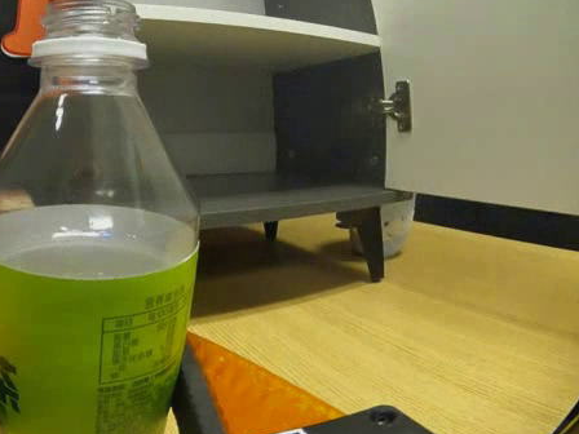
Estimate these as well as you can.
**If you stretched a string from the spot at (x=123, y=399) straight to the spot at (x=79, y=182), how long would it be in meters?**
0.07

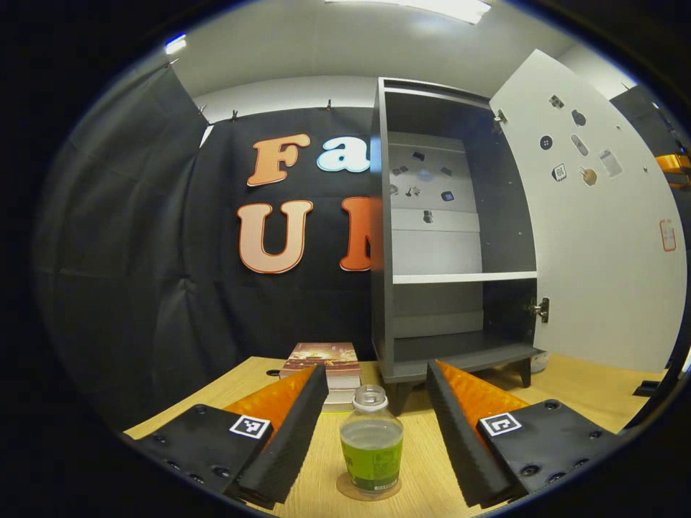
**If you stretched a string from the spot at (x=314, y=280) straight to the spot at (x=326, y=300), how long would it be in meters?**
0.09

